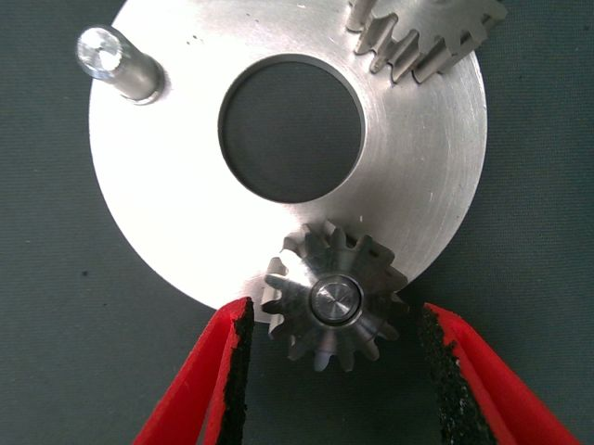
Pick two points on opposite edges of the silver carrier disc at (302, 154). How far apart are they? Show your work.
Physical size ≈ 13.0 cm
Edges: (93, 154), (484, 154)
Size in the image = 484 − 93 = 391 px
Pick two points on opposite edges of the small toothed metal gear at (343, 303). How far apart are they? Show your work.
Physical size ≈ 3.3 cm
Edges: (266, 277), (386, 318)
Size in the image = √((386 − 266)² + (318 − 277)²) = 127 px
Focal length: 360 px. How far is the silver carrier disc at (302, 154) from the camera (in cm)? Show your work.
Depth = focal length × physical size ÷ size in the image = 360 × 13.0 ÷ 391 = 12.0 cm
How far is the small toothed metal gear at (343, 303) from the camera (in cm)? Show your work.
Depth = focal length × physical size ÷ size in the image = 360 × 3.3 ÷ 127 = 9.4 cm
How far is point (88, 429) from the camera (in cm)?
13.5
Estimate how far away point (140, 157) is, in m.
0.119
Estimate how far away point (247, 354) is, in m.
0.088
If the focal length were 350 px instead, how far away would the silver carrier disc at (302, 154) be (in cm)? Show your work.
Depth = focal length × physical size ÷ size in the image = 350 × 13.0 ÷ 391 = 11.6 cm
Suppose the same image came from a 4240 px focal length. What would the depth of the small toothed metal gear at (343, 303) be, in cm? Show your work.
Depth = focal length × physical size ÷ size in the image = 4240 × 3.3 ÷ 127 = 110.2 cm
